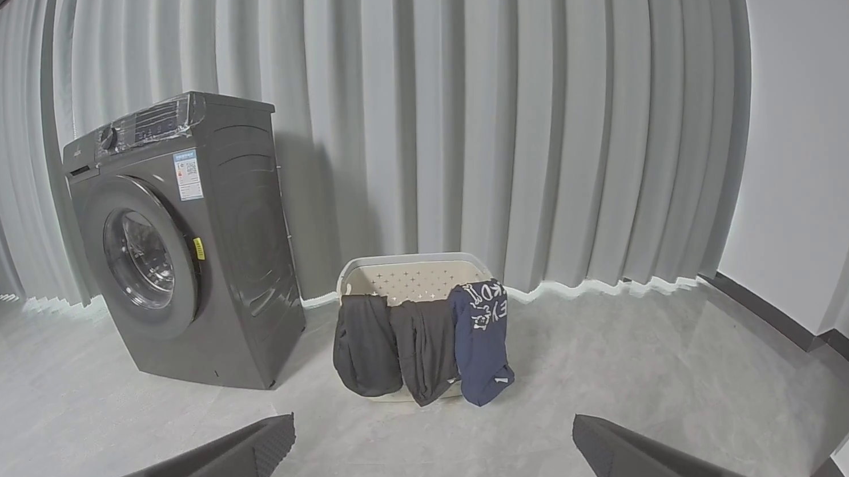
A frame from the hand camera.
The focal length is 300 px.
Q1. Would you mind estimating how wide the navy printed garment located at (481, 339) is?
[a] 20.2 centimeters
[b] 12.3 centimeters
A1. [b]

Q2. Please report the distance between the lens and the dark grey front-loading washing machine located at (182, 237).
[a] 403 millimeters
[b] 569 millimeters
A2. [b]

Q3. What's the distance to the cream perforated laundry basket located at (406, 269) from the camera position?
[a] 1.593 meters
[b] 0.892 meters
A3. [b]

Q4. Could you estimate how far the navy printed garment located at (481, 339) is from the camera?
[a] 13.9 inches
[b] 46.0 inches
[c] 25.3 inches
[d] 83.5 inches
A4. [c]

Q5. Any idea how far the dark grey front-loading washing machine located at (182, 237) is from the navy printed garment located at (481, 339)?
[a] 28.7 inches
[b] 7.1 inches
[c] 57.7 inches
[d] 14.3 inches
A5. [a]

